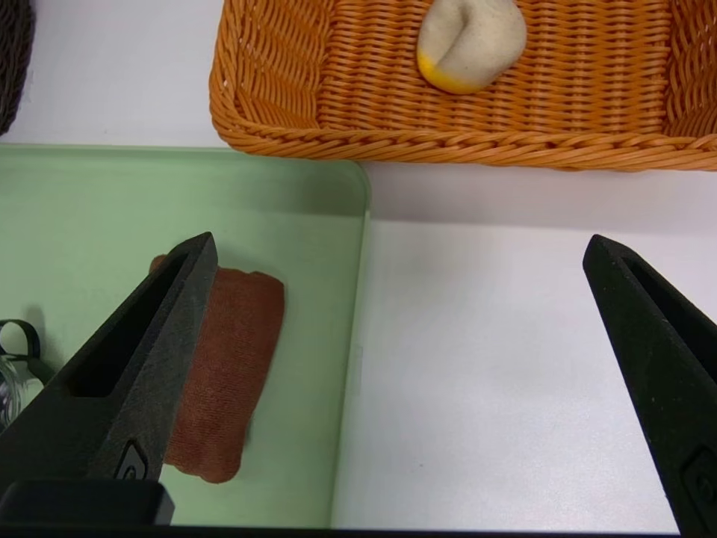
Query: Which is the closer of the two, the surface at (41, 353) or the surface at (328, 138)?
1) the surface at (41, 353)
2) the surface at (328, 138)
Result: 2
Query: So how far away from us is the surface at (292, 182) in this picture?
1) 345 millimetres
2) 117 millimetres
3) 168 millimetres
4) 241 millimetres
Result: 1
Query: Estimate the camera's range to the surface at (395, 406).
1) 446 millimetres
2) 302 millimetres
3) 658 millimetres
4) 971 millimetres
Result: 2
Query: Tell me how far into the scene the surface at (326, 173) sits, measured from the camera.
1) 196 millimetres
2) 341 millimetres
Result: 2
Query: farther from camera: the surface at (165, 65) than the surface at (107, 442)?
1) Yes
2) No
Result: 1
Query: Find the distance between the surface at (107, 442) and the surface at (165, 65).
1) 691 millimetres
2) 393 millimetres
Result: 2
